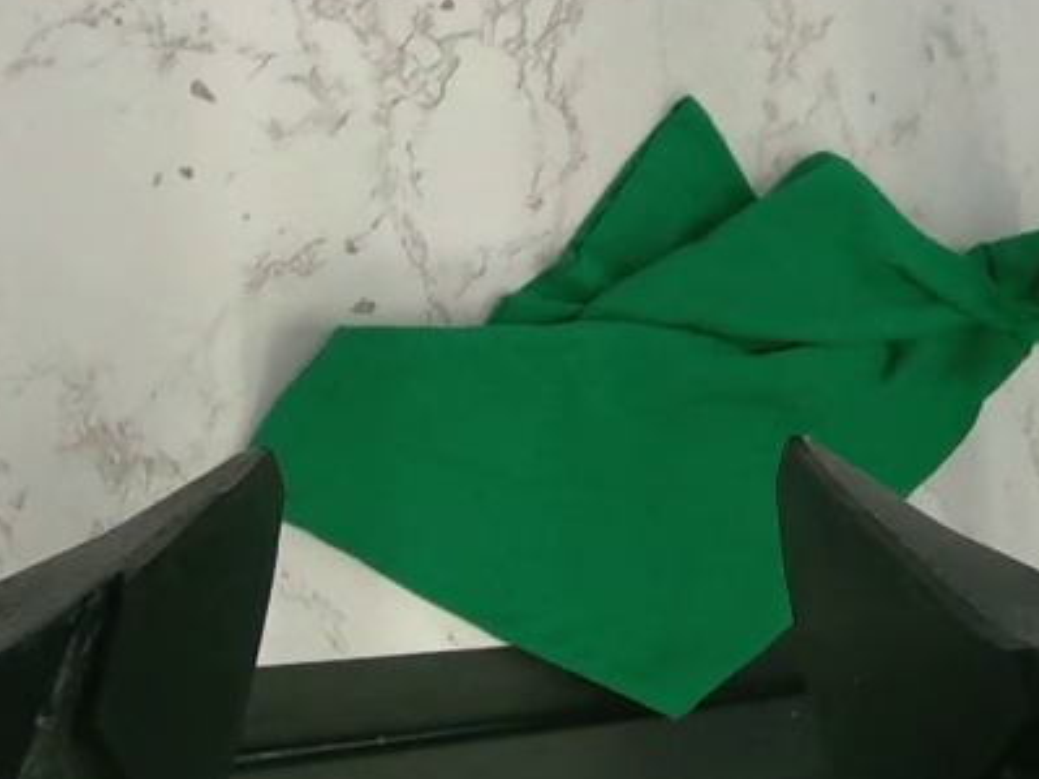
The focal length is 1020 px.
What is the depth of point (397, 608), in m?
0.408
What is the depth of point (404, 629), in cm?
40.9
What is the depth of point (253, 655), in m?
0.134
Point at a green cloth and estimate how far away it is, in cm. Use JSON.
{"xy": [553, 467], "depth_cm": 45.3}
